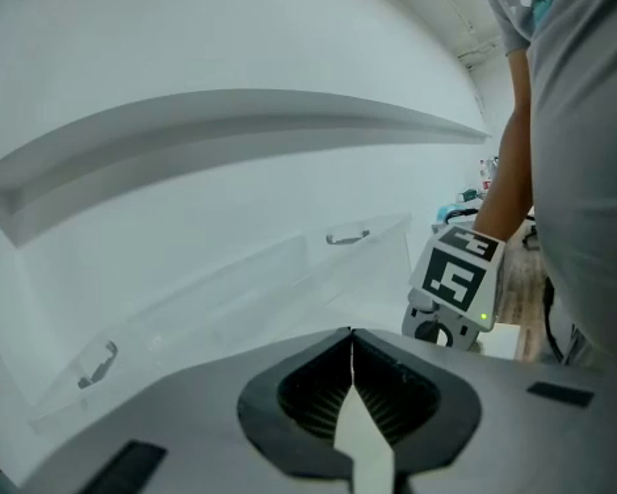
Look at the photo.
Pixel (361,120) has a depth from the camera of 33.6 inches.
Straight-line distance, the basket at (235,284) to pixel (429,205): 47.6 inches.
The camera sees the basket at (235,284) at a depth of 22.5 inches.
Going straight from pixel (296,72) to pixel (272,281) covers 26.1 inches.
Between pixel (332,183) and pixel (462,157), the one more in the foreground is pixel (332,183).
